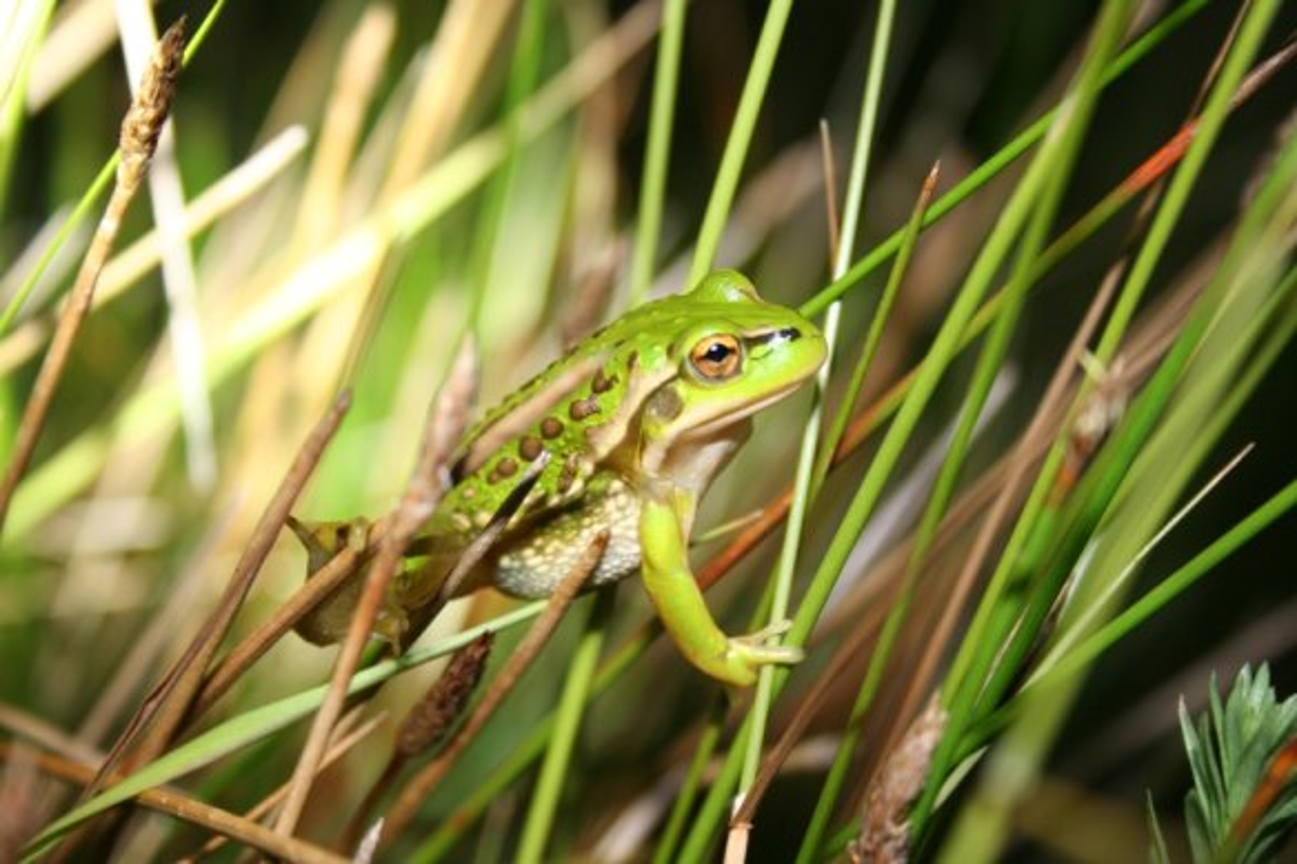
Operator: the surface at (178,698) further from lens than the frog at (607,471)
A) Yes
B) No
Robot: B
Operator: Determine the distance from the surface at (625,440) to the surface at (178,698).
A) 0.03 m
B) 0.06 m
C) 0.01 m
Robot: B
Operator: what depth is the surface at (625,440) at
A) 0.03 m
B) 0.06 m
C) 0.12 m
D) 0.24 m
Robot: D
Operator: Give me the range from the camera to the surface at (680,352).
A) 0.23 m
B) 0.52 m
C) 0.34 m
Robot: A
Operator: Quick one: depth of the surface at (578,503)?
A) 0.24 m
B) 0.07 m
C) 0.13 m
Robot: A
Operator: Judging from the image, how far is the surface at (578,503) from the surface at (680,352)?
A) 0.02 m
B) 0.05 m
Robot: A
